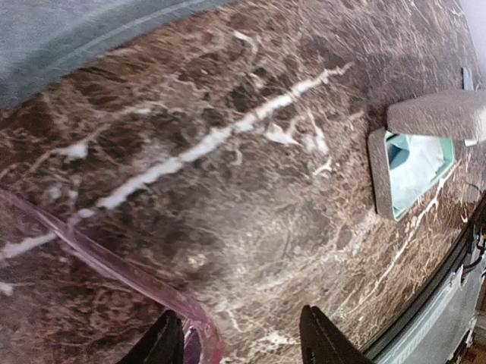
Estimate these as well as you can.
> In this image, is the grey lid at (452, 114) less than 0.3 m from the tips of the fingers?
Yes
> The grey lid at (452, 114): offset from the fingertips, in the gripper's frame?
Right: 0.112 m, up: 0.079 m and forward: 0.045 m
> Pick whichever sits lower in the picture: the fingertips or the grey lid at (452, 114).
The fingertips
